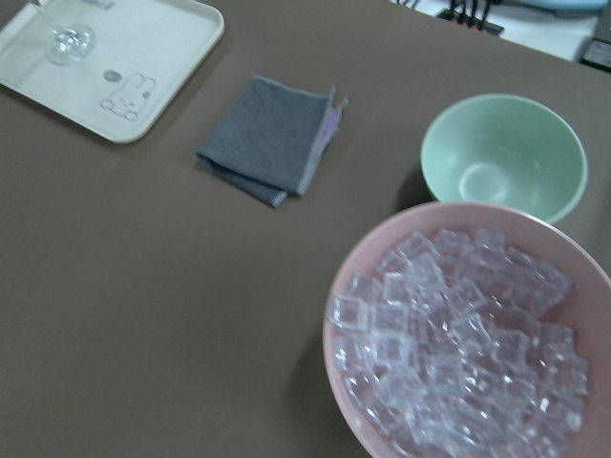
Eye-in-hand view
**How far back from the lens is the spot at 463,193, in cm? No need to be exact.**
About 45 centimetres

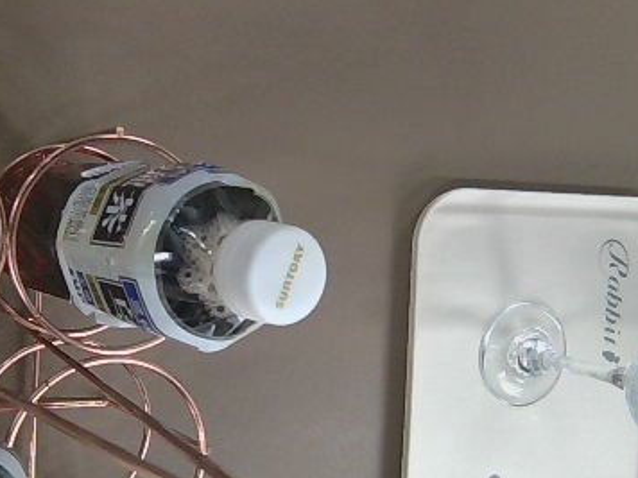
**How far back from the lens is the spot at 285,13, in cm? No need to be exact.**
About 48 centimetres

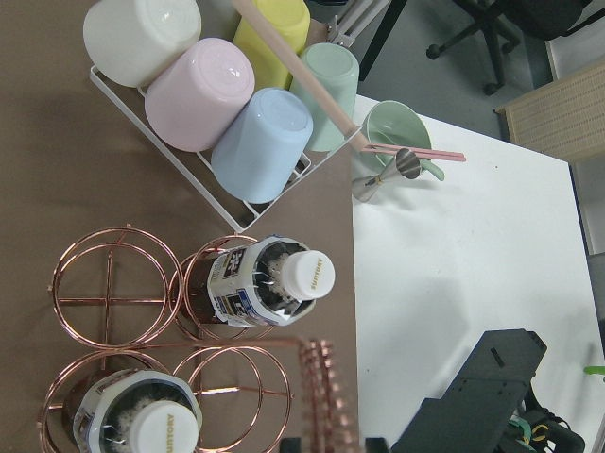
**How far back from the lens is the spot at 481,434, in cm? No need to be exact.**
About 54 centimetres

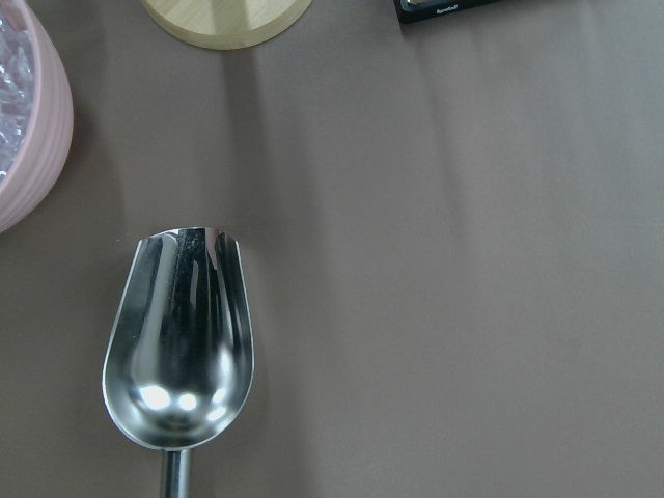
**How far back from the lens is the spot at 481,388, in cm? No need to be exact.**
About 33 centimetres

